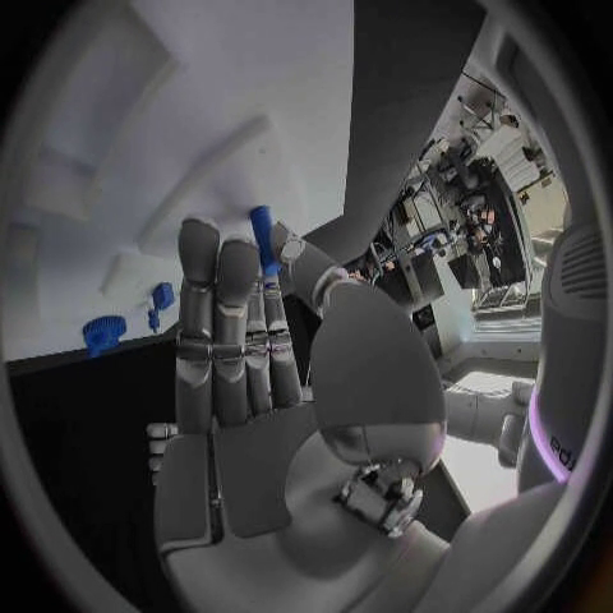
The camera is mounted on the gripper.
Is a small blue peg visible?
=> yes
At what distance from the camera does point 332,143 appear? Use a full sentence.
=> The estimated depth of point 332,143 from the camera is 10.1 cm.
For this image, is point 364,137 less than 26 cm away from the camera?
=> yes
